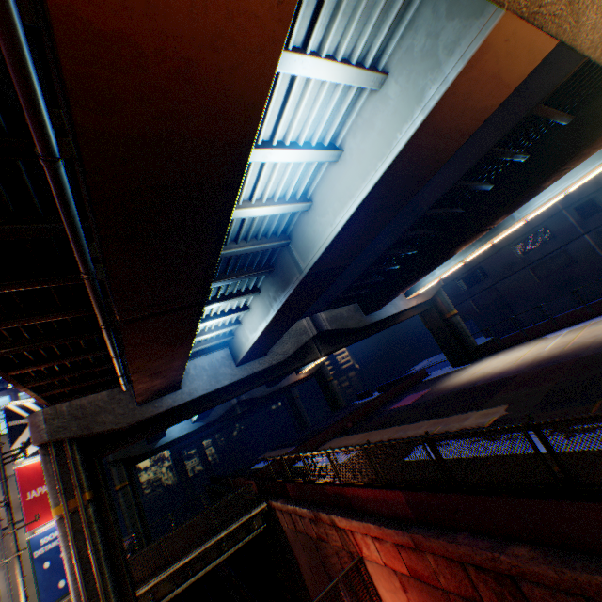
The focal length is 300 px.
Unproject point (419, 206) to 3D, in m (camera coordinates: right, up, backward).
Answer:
(5.67, 4.50, -14.34)

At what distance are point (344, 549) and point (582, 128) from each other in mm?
18722

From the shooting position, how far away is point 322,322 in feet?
73.1

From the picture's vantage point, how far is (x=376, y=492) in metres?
9.16

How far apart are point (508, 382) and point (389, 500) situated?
11479 millimetres

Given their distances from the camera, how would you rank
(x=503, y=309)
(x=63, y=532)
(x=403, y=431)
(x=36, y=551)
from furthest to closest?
(x=503, y=309), (x=36, y=551), (x=403, y=431), (x=63, y=532)

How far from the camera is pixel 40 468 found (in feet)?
74.2

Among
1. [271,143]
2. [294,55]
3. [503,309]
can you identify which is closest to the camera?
[294,55]

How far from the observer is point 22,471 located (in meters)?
21.6

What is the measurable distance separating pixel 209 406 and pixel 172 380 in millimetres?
4486

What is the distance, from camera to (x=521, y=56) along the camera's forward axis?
17.3 ft

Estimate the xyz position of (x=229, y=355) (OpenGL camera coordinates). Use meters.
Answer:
(-4.34, -3.31, -18.41)

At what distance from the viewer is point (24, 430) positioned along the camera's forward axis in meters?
23.0

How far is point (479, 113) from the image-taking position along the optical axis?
6.22 metres

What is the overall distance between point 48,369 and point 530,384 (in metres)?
20.6

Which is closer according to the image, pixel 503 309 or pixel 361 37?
pixel 361 37

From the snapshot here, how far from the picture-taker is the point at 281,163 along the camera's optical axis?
7207 mm

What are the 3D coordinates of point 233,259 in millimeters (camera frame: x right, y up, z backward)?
(-2273, 1415, -10172)

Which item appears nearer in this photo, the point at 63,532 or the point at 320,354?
the point at 63,532

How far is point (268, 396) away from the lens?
1813 inches

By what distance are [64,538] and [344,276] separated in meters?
18.8

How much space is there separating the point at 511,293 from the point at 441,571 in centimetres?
3463

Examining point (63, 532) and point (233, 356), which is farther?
point (233, 356)
